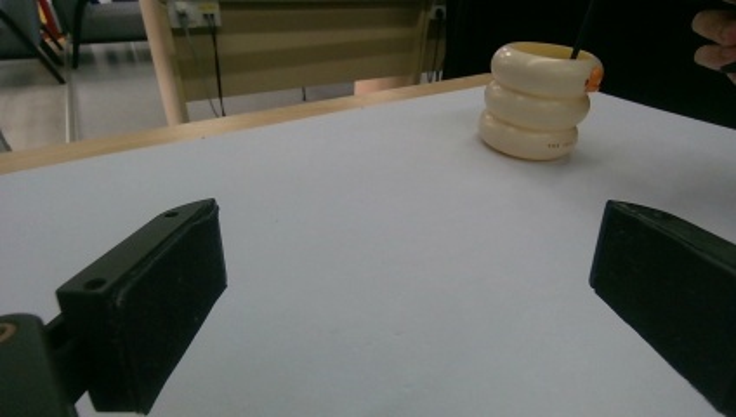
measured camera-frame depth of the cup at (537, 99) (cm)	35
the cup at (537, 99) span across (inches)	4
